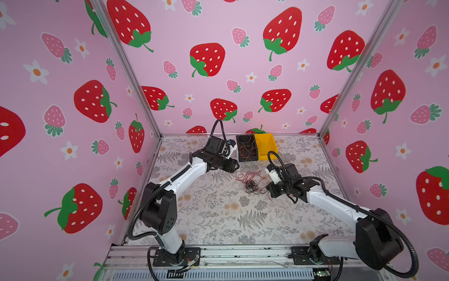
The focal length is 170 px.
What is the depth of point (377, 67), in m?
0.807
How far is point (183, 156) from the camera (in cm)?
111.6
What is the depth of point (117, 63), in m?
0.838
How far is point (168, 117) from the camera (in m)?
1.155
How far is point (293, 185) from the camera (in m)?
0.672
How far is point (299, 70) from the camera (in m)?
0.924
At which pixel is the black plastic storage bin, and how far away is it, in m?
(251, 146), 1.098 m
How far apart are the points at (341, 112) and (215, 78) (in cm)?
81.1
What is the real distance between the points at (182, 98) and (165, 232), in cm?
80.5
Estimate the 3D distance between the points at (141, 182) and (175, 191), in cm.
68.6
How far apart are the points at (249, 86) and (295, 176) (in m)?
0.589
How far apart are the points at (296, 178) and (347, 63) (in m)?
0.700
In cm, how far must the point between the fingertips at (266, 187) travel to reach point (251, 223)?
19.2
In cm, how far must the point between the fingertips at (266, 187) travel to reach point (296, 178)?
22.6
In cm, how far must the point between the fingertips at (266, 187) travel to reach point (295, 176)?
22.7
